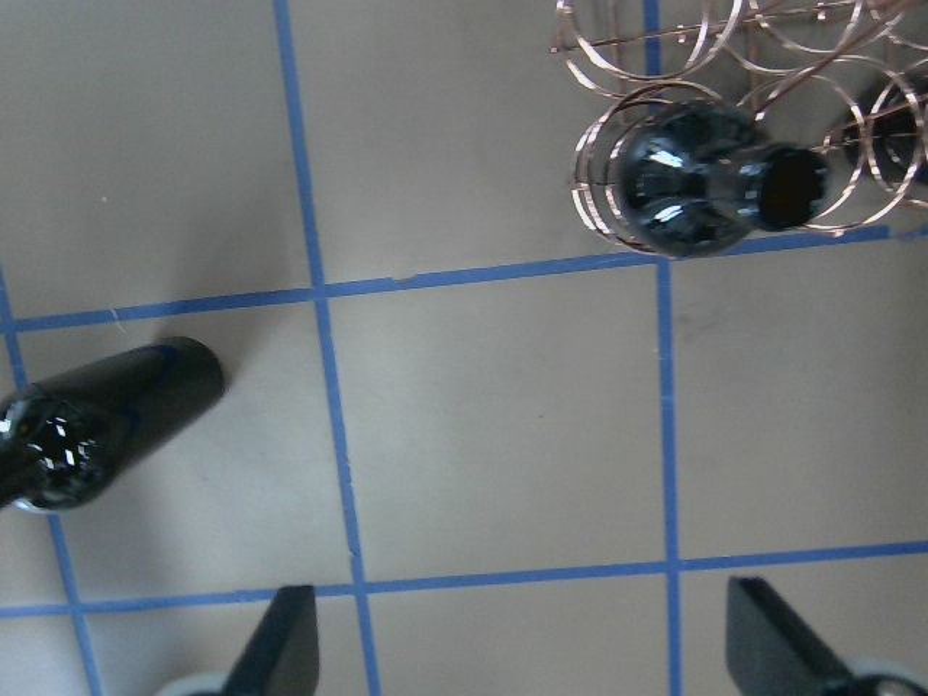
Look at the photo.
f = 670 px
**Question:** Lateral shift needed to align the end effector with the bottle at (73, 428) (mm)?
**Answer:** left by 217

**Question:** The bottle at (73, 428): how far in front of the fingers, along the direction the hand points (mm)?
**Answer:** 188

